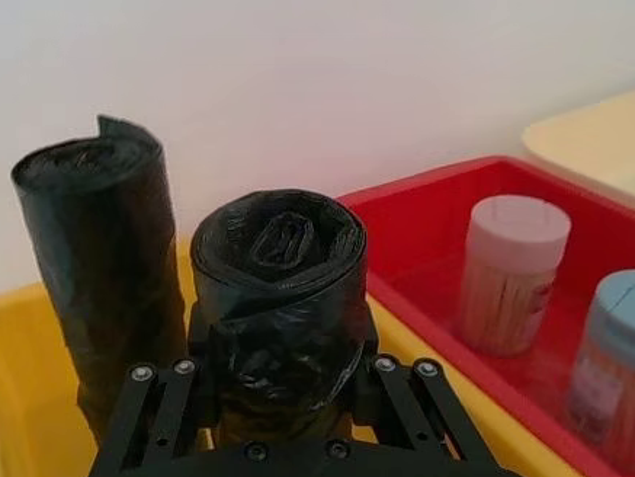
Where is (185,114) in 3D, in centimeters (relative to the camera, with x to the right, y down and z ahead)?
(-8.4, -7.9, 36.4)

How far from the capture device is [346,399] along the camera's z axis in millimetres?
153

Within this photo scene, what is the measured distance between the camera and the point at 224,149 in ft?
1.275

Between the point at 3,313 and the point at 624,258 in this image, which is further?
the point at 624,258

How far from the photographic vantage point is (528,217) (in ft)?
1.043

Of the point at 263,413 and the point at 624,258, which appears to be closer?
the point at 263,413

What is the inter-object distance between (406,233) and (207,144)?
0.147 meters

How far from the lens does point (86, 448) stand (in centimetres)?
27.9

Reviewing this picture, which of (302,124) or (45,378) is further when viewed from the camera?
(302,124)

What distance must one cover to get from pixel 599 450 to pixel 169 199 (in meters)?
0.227

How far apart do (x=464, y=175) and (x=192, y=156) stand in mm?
184

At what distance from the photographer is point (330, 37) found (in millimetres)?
394

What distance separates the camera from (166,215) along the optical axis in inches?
7.78

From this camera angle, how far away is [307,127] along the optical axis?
0.415m

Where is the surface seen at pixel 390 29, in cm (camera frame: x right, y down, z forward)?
(5.0, -14.6, 41.6)

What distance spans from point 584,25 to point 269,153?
310 millimetres

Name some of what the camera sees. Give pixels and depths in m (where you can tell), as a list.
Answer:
- bag (278,268)
- slim roll (102,252): 0.178 m

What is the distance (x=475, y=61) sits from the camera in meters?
0.470
